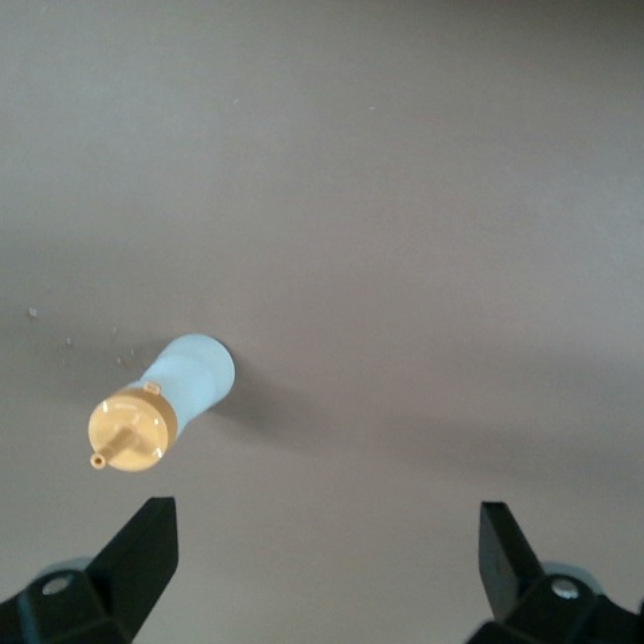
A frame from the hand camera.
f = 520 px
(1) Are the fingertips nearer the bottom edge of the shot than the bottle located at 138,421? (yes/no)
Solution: Yes.
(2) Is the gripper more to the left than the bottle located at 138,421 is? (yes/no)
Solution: No.
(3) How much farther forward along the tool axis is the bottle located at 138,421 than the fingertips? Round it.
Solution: Around 0.17 metres.
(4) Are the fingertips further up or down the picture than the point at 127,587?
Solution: Up.
